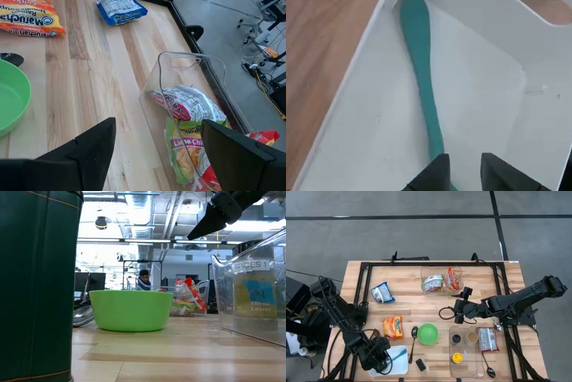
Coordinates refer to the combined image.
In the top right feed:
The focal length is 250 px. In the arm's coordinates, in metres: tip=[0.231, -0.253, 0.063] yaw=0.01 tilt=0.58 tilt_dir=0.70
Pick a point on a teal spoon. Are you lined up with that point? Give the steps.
Teal spoon: pixel (422, 71)
Going straight down, the gripper lands at: (413, 148)
Offset right in the picture: about 0.005 m
Offset up in the picture: about 0.052 m
Picture right, in the arm's axes = (cos(yaw), sin(yaw)) = (cos(0.01), sin(0.01)) = (1.000, 0.010)
Picture up, in the arm's axes = (-sin(yaw), cos(yaw)) = (-0.010, 1.000)
Move = offset right * picture right + offset up * picture up = 0.005 * (1.000, 0.010) + 0.052 * (-0.010, 1.000) = (0.004, 0.052) m
New position = tip + move = (0.231, -0.253) + (0.004, 0.052) = (0.235, -0.201) m
Length of the move = sqrt(0.004^2 + 0.052^2) = 0.052 m
Lined up (within 0.02 m)? 0.052 >= 0.02, so no
